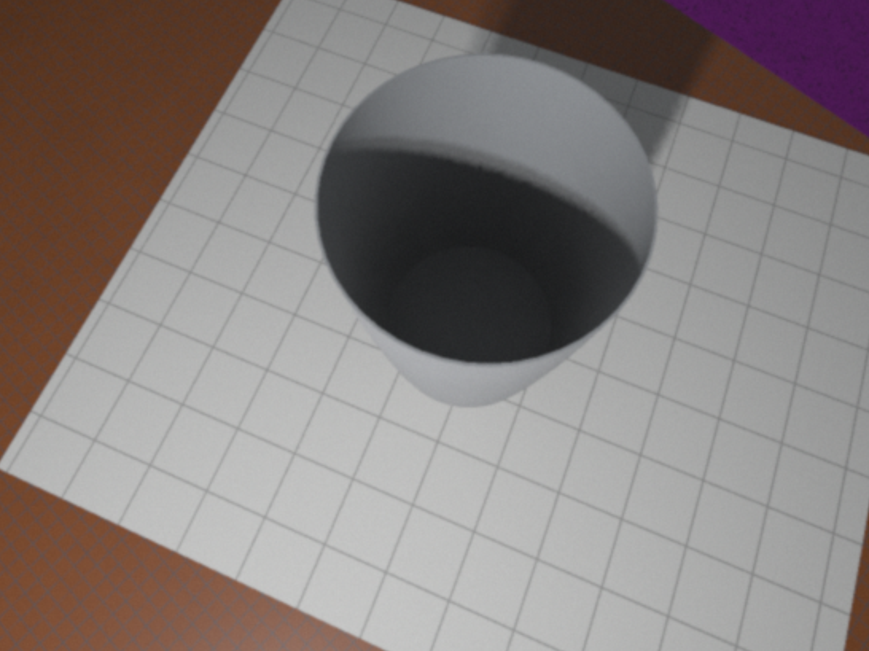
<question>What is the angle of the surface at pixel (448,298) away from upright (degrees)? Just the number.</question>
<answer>90</answer>
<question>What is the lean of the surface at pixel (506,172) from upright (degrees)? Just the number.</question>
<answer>2</answer>
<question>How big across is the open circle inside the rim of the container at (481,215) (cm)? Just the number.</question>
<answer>11.7</answer>
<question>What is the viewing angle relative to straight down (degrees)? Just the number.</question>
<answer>13</answer>
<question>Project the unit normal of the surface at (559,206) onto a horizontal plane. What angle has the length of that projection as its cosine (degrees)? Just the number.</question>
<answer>2</answer>
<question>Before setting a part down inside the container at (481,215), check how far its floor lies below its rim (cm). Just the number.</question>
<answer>18.5</answer>
